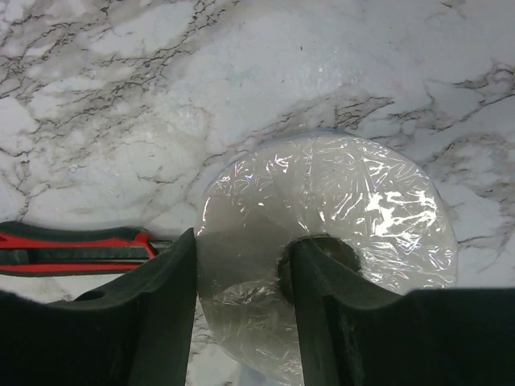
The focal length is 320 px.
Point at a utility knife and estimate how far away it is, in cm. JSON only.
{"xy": [72, 249], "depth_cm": 23.0}
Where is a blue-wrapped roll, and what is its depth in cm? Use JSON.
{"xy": [371, 208], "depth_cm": 13.1}
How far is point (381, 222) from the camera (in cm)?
13.1
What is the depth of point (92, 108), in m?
0.223
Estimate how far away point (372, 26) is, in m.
0.202
